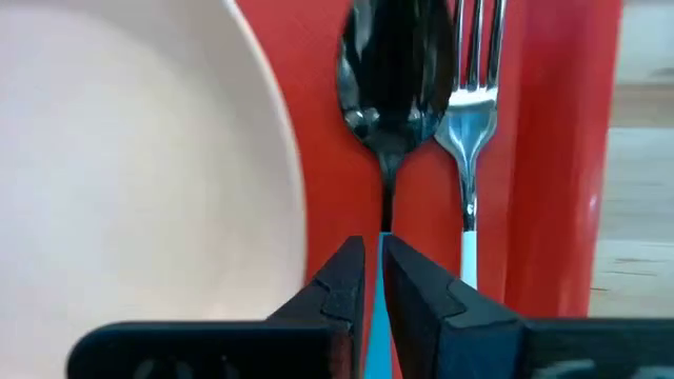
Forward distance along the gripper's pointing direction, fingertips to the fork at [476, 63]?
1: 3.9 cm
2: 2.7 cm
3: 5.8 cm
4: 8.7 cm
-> 1
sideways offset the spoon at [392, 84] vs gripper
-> right: 0.8 cm
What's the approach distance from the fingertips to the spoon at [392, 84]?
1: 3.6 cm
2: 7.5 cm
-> 1
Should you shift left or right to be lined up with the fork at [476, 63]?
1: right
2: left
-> 1
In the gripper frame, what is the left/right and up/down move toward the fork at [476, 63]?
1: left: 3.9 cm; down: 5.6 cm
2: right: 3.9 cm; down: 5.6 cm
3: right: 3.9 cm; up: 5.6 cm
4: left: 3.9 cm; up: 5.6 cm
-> 3
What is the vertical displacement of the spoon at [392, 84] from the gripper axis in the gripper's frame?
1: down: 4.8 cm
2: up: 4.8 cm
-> 2
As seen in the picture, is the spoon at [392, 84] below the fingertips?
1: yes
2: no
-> 2
